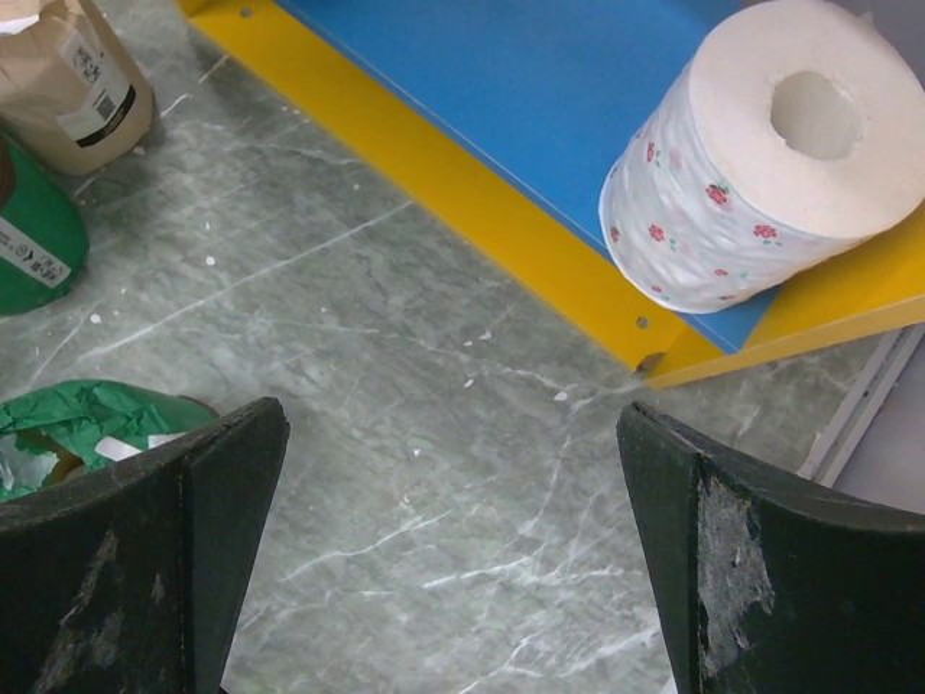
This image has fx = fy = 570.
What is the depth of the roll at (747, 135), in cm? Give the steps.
Real size: about 10.4 cm
Opposite edges: (702, 43), (813, 266)
Apparent size = sqrt((813 - 702)^2 + (266 - 43)^2) = 249 px
Distance from the camera = focal length * real size / apparent size = 570 * 10.4 / 249 = 23.8 cm
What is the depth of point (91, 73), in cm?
38.4
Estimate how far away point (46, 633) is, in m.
0.064
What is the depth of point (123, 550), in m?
0.077
